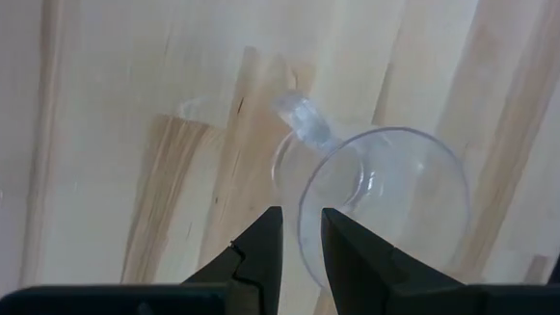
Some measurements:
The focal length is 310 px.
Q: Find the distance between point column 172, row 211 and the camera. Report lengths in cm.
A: 18.7 centimetres.
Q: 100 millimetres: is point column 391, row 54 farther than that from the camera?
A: Yes.
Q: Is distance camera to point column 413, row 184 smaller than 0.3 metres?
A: Yes.
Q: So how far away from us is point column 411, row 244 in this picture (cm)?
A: 23.2 centimetres.
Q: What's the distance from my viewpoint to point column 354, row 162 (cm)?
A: 21.0 centimetres.
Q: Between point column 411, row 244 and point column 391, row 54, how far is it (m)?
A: 0.137 metres.
